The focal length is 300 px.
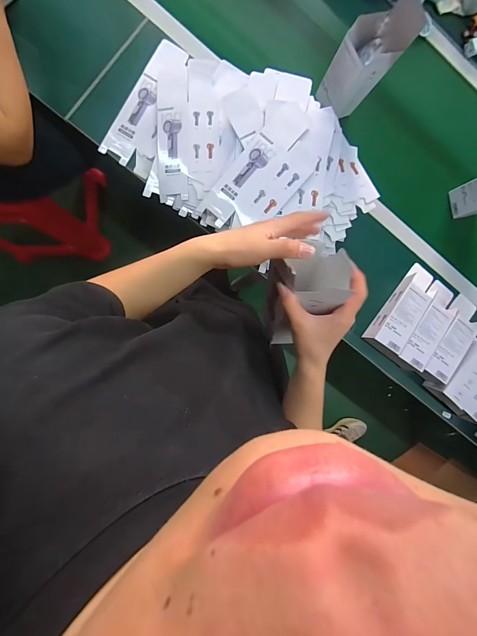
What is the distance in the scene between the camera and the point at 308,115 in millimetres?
615

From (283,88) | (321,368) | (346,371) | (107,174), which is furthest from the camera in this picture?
(346,371)

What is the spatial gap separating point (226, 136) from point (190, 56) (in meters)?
0.21

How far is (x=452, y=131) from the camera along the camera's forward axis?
0.79 meters

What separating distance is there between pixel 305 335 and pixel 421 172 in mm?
814

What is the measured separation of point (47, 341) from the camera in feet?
0.57

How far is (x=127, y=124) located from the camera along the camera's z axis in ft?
2.16

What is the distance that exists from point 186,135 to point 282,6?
541 mm

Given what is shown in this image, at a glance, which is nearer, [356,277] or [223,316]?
[356,277]

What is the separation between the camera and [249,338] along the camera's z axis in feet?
1.62

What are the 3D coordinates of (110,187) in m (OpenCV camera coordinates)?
(-0.579, -0.589, 1.341)

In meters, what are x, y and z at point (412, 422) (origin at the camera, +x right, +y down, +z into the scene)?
(0.938, 0.563, 1.598)

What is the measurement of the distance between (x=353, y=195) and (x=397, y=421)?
1440 mm

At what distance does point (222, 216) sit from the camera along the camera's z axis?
0.63m

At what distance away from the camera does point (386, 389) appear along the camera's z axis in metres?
1.59

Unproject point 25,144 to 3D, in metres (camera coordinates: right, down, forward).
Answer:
(-0.409, -0.334, 0.572)

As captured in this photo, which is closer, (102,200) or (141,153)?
(141,153)

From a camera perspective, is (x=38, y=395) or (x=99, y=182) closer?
(x=38, y=395)

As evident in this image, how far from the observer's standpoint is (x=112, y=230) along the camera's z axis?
1.44 meters

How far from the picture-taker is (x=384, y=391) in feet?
5.24

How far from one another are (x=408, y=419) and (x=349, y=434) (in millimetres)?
385

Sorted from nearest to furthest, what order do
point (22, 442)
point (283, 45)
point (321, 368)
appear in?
point (22, 442) < point (321, 368) < point (283, 45)

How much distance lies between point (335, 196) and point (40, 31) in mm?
974
